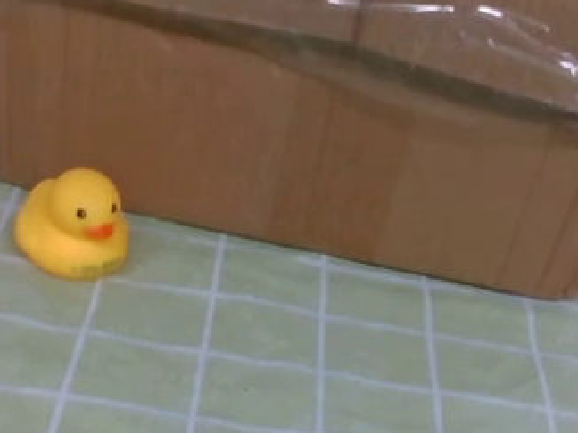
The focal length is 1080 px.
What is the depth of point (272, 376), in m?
0.430
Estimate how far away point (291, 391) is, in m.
0.426
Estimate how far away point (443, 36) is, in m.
0.420
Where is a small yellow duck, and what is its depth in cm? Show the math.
Pixel: (70, 223)
Opposite edges: (17, 245), (121, 211)
Size in the image = √((121 − 17)² + (245 − 211)²) = 109 px
True size ≈ 4.7 cm
Distance from the camera = focal length × true size / size in the image = 1080 × 4.7 / 109 = 46.6 cm
